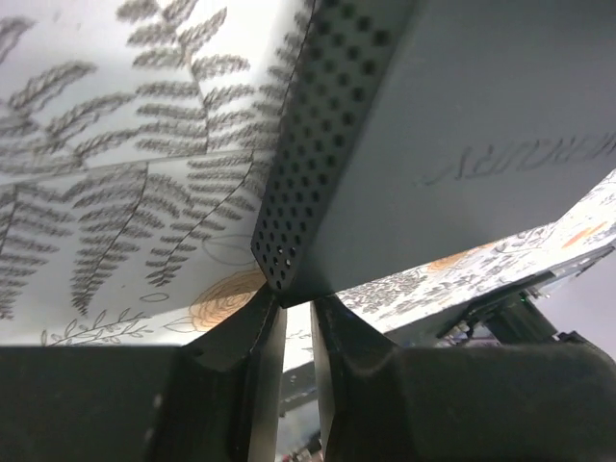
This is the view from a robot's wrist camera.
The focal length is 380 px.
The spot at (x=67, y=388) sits 3.1 cm from the camera.
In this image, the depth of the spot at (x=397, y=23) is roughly 6.1 cm.
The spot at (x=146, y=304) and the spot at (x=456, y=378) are 10.9 cm apart.
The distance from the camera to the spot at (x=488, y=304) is 41.8 cm.
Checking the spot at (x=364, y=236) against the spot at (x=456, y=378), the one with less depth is the spot at (x=456, y=378).
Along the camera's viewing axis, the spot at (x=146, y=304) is 12.0 cm out.
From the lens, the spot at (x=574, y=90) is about 10.6 cm away.
